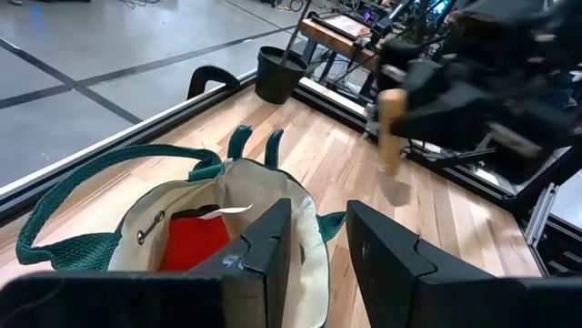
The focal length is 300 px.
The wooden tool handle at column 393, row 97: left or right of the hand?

right

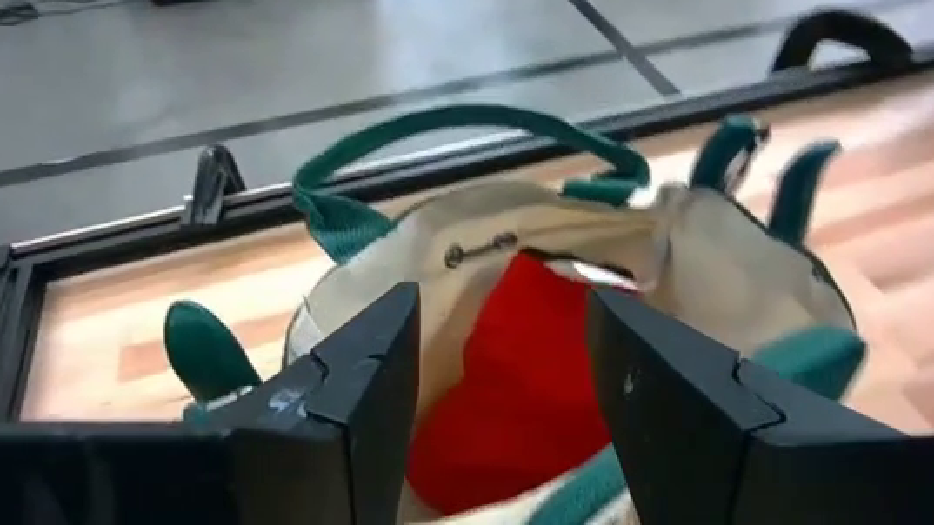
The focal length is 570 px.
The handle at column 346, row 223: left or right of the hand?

left

